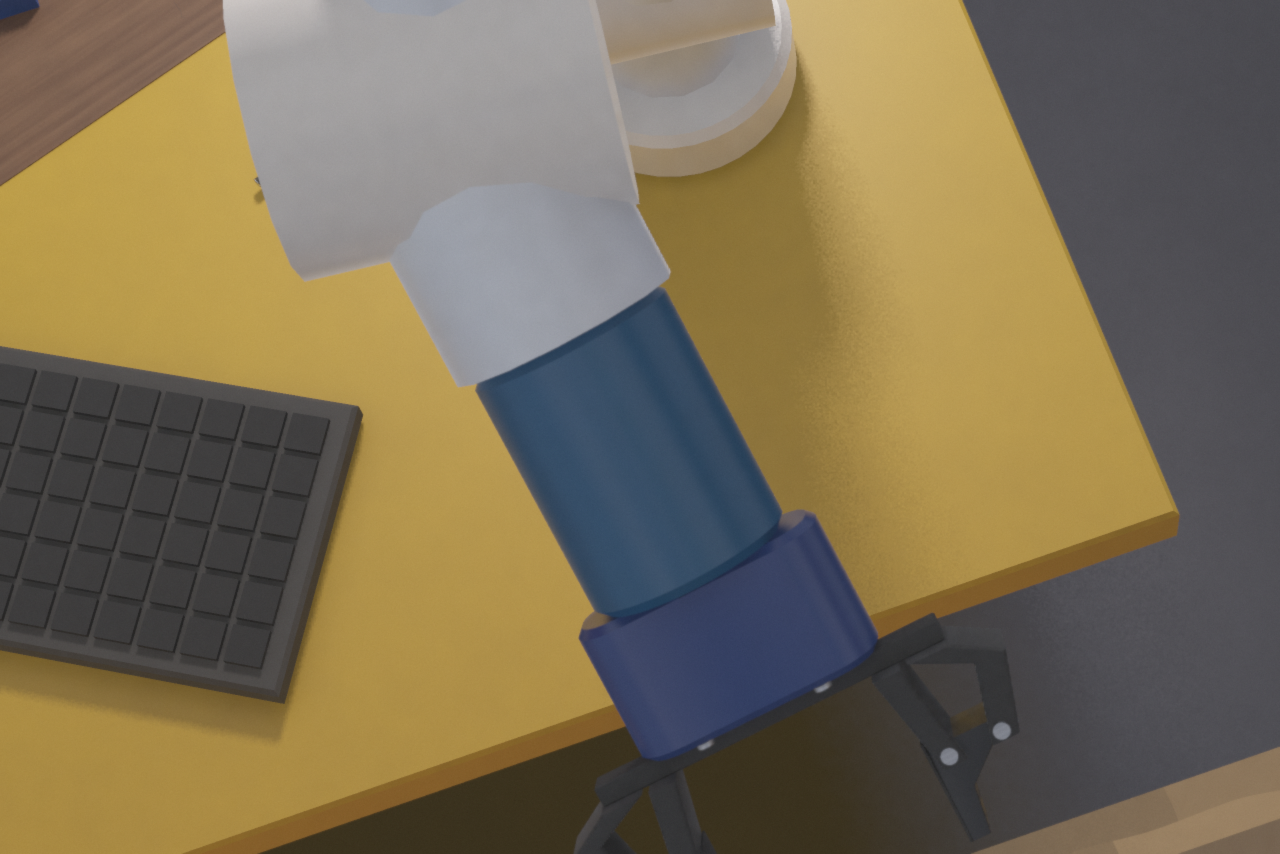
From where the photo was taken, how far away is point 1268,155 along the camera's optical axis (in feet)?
6.811

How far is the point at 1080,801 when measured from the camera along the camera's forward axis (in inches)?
75.77

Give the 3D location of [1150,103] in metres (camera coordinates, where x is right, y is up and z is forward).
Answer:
(0.362, 0.230, 2.102)

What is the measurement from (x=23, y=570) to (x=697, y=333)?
300 mm

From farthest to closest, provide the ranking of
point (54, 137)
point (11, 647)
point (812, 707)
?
point (812, 707) → point (54, 137) → point (11, 647)

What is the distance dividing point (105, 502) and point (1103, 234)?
3.294 feet

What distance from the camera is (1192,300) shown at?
204.3cm

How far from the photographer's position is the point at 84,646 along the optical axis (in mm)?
1225

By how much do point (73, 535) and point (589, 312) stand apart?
22.25 inches

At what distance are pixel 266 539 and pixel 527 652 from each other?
12.0 centimetres

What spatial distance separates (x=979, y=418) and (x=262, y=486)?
0.985 ft

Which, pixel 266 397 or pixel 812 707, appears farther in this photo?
pixel 812 707

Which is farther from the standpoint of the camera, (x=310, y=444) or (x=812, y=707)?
(x=812, y=707)

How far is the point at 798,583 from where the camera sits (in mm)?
754

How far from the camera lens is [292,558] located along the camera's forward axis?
1.228 meters

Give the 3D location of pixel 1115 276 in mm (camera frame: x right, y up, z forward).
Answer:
(330, 104, 2057)

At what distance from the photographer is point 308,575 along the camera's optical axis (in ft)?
4.021

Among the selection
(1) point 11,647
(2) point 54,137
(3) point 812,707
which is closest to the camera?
(1) point 11,647

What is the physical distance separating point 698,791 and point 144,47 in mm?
785

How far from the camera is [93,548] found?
1.241 meters

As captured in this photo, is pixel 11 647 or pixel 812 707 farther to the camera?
pixel 812 707

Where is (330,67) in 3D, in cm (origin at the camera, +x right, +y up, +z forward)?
(-7.4, 8.6, 71.2)

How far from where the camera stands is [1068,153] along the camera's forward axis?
6.875ft
